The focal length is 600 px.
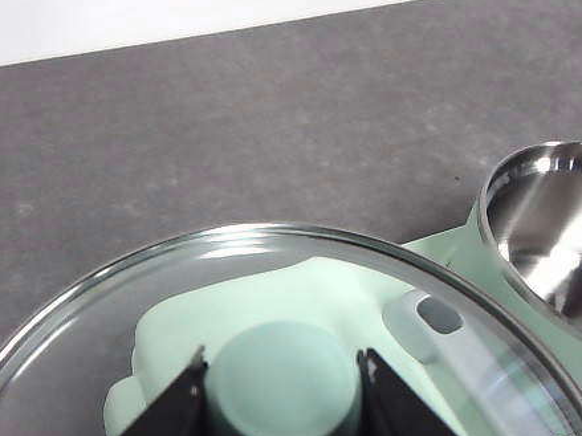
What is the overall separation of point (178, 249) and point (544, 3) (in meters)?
0.758

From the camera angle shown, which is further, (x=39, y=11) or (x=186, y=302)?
(x=39, y=11)

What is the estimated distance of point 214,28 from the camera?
674 millimetres

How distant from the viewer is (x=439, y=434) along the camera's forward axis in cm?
8.7

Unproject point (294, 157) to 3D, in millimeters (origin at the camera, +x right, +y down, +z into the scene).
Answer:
(4, -56, 551)

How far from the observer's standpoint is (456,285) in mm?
183

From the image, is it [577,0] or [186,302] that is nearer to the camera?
[186,302]

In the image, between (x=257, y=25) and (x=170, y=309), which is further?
(x=257, y=25)

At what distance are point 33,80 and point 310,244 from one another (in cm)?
49.4

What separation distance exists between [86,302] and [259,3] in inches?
22.42

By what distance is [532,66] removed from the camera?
0.688 m

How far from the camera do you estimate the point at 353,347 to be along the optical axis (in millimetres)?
180

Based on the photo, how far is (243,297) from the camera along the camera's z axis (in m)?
0.186

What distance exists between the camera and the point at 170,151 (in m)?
0.541

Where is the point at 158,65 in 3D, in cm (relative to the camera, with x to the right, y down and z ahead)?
(-13.7, -15.8, 62.7)

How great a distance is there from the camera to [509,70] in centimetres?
67.7

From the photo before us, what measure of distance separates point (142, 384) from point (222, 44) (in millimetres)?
551
